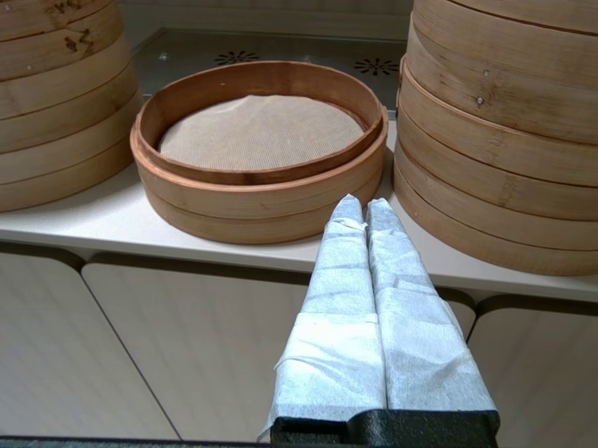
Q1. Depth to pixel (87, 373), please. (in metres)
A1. Roughly 0.651 m

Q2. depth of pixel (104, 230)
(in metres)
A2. Roughly 0.419 m

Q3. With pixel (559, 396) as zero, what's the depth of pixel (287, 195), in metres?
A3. Roughly -0.080 m

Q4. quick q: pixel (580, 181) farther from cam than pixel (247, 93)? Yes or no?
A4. No

